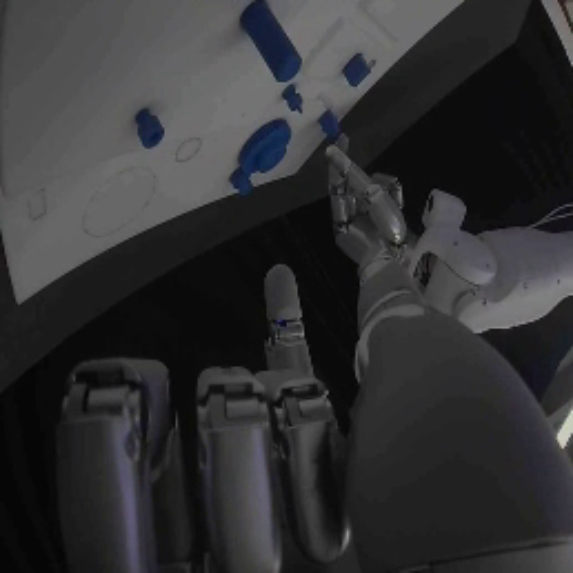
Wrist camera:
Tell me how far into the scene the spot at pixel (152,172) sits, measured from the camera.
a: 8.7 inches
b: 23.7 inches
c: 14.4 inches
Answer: a
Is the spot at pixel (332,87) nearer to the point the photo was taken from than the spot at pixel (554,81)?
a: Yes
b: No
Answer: a
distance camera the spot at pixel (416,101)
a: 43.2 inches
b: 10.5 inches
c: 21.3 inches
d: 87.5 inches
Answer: c
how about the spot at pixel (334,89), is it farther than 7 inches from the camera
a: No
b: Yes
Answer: b
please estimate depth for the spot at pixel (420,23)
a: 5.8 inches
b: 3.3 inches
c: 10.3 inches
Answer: c
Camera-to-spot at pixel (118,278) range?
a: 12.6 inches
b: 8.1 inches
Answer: a
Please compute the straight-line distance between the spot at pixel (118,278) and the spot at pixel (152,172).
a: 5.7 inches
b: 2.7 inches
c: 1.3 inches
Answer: a
